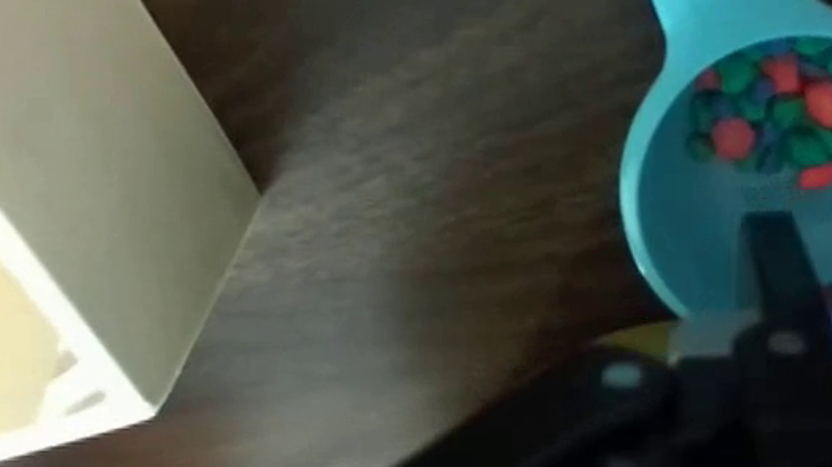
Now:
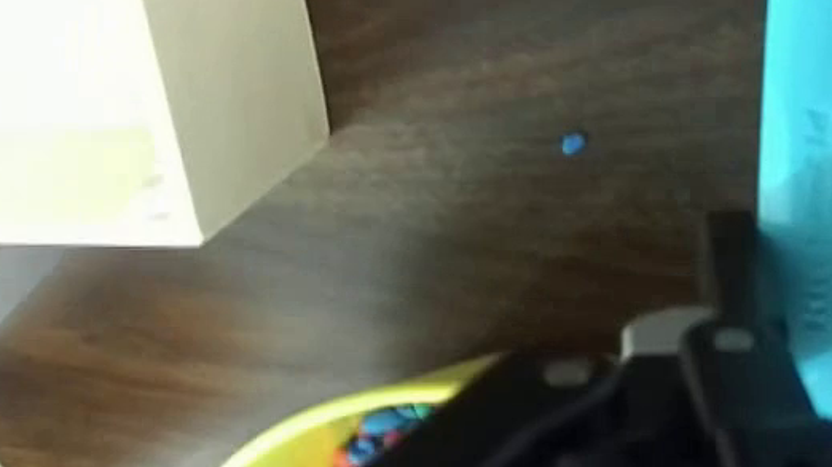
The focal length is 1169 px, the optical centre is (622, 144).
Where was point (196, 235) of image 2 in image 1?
[144, 406]
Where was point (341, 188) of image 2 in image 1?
[300, 251]
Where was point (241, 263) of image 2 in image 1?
[207, 371]
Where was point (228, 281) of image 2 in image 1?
[199, 394]
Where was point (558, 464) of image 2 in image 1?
on the gripper
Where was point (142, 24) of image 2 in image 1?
out of view
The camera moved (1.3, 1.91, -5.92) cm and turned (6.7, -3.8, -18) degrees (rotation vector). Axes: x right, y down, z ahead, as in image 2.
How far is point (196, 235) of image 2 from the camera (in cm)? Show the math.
Match in image 1: (144, 406)
Lens distortion: small
Without the rotation = (144, 406) rotated by (-6.7, 3.8, 18) degrees = (142, 392)
Shift in y = 392 - 235 = 157 px
Pixels from centre = 392 - 144 = 248 px
Depth = (focal length × move down - pixels from centre × move ahead) / shift = (1169 × 1.91 - 248 × (-5.92)) / 157 = (2232.79 - (-1468.16)) / 157 = 3700.95 / 157 = 23.6 cm
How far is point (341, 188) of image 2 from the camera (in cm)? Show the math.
Match in image 1: (300, 251)
Lens distortion: small
Without the rotation = (300, 251) rotated by (-6.7, 3.8, 18) degrees = (339, 293)
Shift in y = 293 - 188 = 105 px
Pixels from centre = 293 - 144 = 149 px
Depth = (focal length × move down - pixels from centre × move ahead) / shift = (1169 × 1.91 - 149 × (-5.92)) / 105 = (2232.79 - (-882.08)) / 105 = 3114.87 / 105 = 29.7 cm
